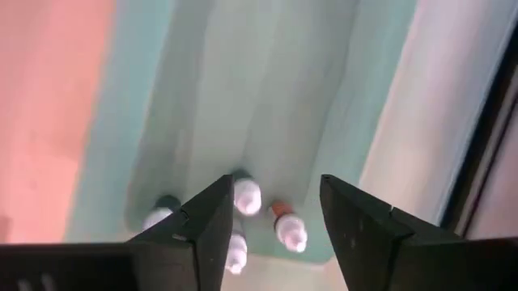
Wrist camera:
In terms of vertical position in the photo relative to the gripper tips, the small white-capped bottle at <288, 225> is further down.
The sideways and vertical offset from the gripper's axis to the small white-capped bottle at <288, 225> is 0.8 cm right and 5.4 cm down.
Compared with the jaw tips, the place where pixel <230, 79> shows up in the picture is higher.
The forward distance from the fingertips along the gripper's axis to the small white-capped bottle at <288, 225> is 4.6 cm.
